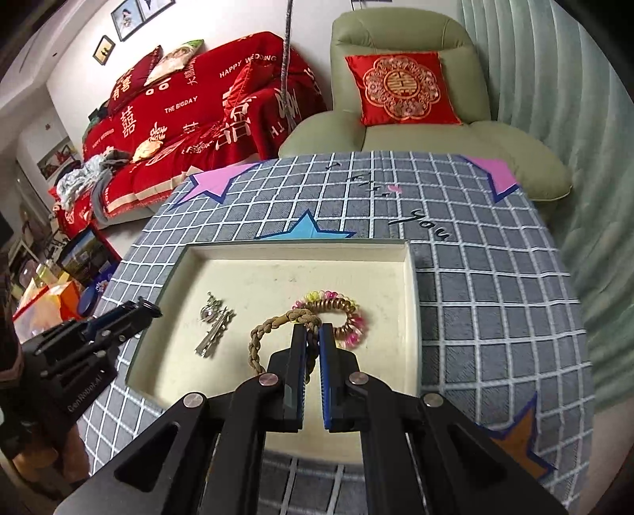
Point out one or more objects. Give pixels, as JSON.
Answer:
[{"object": "braided cord bracelet", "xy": [257, 335]}, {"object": "beaded bracelets", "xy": [337, 313]}]

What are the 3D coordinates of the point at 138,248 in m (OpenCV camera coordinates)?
(-0.349, -0.045, 0.403)

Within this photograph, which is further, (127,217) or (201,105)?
(127,217)

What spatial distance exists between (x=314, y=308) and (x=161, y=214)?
0.435 m

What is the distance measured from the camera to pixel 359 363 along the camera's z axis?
0.206 m

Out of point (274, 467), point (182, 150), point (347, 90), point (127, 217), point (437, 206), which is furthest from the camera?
point (127, 217)

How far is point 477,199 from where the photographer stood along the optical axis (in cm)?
30.7

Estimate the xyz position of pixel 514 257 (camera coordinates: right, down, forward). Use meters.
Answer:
(0.265, -0.017, 0.234)

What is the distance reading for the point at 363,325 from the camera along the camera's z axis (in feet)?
0.742

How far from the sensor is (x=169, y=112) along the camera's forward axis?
1.254 m

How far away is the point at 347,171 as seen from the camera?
1.314ft

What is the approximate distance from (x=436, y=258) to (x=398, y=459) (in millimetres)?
259

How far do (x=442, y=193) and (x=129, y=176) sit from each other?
1.629 metres

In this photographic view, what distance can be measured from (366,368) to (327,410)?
0.148m

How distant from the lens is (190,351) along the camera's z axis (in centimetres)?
24.4

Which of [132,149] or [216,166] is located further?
[132,149]

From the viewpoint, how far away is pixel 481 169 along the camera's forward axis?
0.352m

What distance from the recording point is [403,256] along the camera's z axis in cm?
25.5
